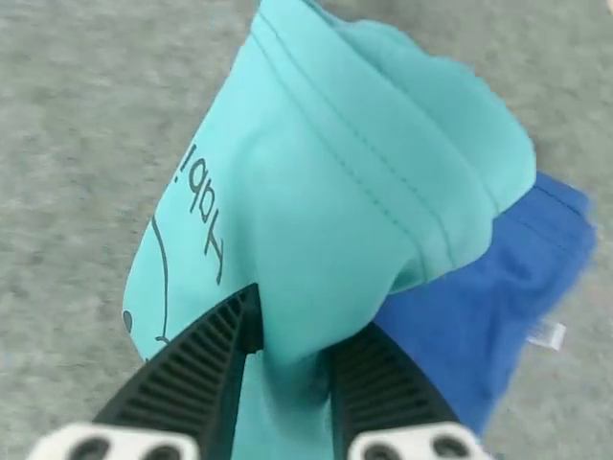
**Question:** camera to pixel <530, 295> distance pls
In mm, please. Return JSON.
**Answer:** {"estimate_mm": 226}

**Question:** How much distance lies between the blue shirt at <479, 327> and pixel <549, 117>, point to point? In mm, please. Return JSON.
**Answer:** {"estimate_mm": 167}

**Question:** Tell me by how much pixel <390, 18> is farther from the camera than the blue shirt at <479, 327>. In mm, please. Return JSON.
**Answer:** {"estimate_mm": 57}

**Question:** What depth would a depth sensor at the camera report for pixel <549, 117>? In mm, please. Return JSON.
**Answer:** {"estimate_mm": 302}

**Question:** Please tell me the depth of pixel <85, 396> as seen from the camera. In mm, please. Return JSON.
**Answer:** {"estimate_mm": 254}

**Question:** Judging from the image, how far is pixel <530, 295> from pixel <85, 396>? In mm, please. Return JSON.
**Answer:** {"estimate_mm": 256}

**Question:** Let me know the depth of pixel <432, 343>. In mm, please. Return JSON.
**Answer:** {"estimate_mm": 228}

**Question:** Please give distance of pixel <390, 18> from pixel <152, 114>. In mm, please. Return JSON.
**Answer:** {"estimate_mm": 166}

